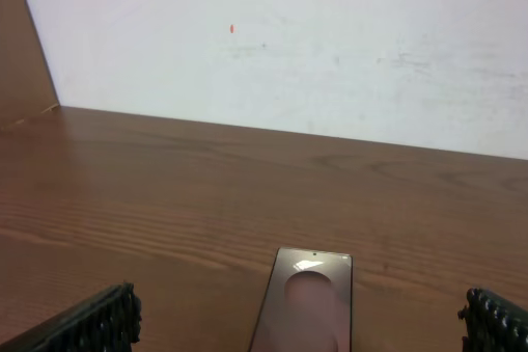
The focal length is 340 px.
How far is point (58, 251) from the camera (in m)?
0.325
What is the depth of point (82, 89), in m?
0.607
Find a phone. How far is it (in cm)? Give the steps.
Position in the image: (300, 343)
Edges: (260, 310), (351, 312)
Apparent size = √((351 - 260)² + (312 - 310)²) = 91 px
Physical size ≈ 7.7 cm
Depth = focal length × physical size / apparent size = 340 × 7.7 / 91 = 28.8 cm
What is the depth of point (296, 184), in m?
0.465
